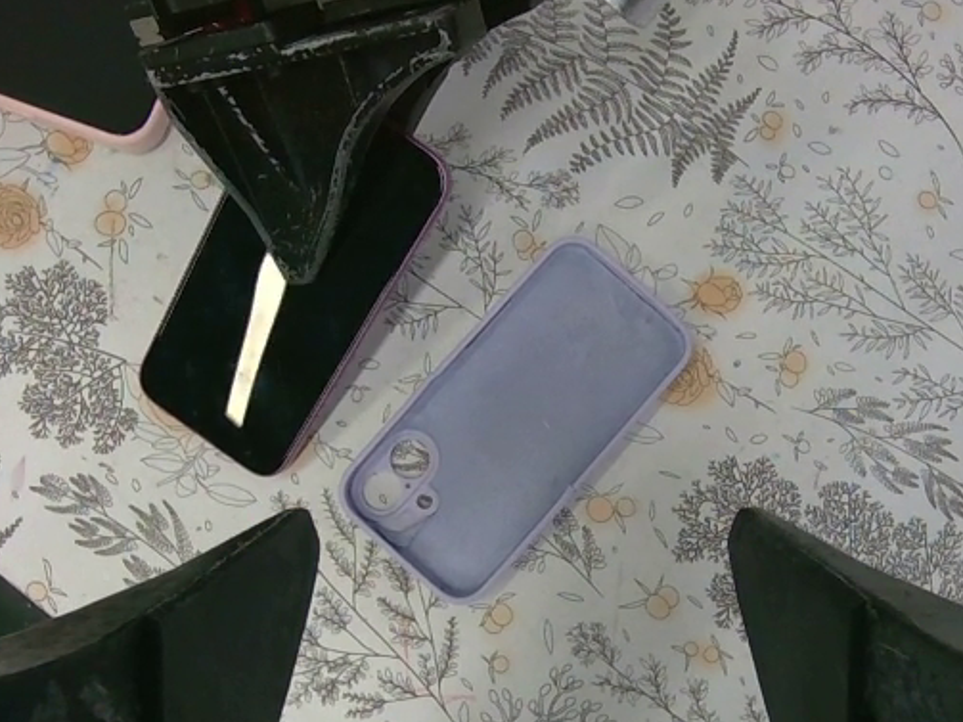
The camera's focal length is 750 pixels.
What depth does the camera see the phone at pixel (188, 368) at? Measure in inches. Approx. 11.8 inches
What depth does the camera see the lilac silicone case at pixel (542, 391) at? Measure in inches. Approx. 12.5 inches
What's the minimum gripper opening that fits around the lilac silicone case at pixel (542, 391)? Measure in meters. Approx. 0.076 meters
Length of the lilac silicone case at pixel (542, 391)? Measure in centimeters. Approx. 15.3 centimeters
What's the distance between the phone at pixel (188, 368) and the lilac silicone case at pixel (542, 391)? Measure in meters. Approx. 0.144 meters
